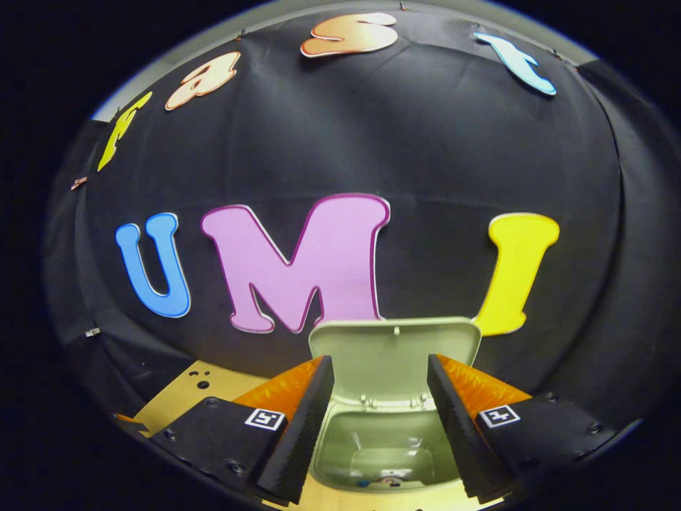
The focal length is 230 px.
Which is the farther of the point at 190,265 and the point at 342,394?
the point at 190,265

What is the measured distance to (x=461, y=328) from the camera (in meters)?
0.197

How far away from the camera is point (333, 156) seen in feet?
1.085

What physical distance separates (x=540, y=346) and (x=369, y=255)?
0.540m

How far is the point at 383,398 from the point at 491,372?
407mm

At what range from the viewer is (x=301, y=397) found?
3.67 inches

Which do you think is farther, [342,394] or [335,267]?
[335,267]

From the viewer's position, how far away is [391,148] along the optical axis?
0.313m

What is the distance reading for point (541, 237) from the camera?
0.971 ft

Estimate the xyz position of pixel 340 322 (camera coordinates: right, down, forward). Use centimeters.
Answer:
(-0.1, 7.7, 22.4)

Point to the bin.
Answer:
(384, 454)

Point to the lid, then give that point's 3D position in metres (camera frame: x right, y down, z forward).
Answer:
(391, 358), at (0.054, 0.131, 0.227)

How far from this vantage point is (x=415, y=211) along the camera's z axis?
335mm

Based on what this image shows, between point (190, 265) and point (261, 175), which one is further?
point (190, 265)

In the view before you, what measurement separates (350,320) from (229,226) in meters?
0.301

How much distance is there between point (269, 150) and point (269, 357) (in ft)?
1.720

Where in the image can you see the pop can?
(389,482)

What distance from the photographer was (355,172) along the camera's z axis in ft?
1.091

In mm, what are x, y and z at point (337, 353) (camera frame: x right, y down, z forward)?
(-7, 123, 236)

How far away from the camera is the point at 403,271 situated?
0.367 metres
